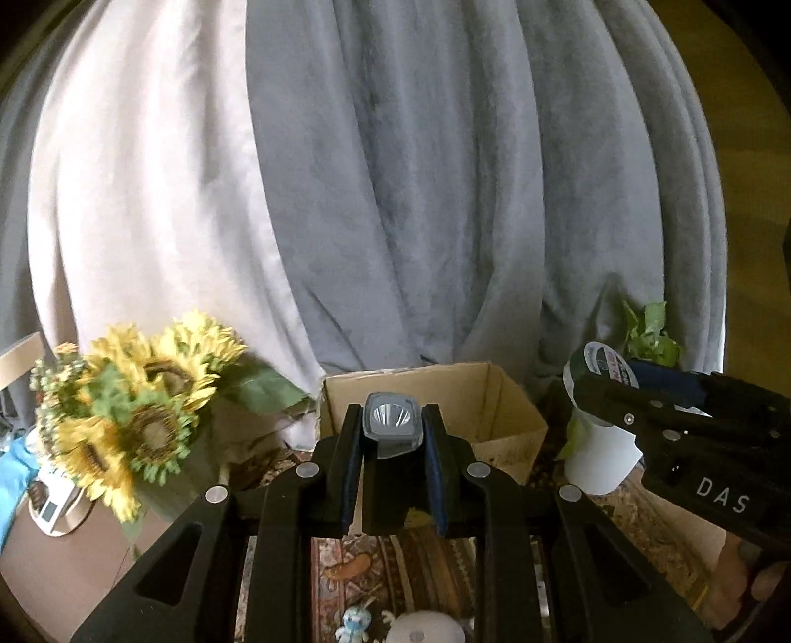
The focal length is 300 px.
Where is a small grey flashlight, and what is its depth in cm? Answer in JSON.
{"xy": [393, 421], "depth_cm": 10.1}
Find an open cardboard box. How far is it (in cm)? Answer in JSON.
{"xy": [514, 416], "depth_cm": 34.2}
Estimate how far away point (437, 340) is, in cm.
38.7
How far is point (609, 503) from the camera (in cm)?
29.5
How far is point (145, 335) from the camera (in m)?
0.30
